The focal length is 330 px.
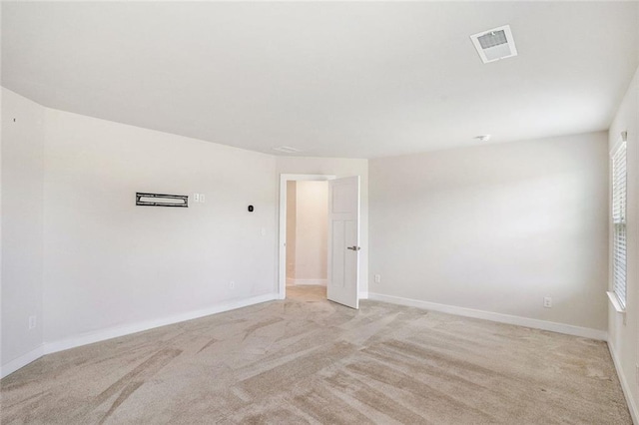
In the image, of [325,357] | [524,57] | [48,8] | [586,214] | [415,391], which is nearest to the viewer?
[48,8]

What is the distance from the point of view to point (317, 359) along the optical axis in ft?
10.2

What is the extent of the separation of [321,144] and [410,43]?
267 cm

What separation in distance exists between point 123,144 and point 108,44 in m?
2.00

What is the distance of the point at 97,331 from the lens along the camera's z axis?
352cm

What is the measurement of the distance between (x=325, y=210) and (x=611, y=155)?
183 inches

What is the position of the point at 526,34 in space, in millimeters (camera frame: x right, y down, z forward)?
(1158, -996, 1824)

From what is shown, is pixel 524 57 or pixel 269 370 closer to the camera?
pixel 524 57

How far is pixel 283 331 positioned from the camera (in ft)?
12.7

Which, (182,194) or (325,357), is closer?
(325,357)

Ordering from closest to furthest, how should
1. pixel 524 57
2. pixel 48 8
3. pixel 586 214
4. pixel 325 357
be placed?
1. pixel 48 8
2. pixel 524 57
3. pixel 325 357
4. pixel 586 214

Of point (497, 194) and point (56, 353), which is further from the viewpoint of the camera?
point (497, 194)

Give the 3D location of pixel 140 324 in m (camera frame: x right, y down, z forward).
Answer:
(-2.12, 1.33, 3.86)

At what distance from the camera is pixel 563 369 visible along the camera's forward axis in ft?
9.72

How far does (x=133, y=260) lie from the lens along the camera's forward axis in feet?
12.5

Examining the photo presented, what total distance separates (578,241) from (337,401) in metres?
3.44

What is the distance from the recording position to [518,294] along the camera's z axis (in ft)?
13.9

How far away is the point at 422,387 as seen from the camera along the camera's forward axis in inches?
103

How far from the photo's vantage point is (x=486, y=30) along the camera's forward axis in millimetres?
1791

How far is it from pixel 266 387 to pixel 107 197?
2668 mm

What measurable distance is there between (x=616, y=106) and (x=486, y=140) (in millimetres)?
1387

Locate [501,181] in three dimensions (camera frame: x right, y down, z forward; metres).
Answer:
(2.45, -0.42, 4.38)

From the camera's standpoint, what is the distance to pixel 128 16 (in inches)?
67.4
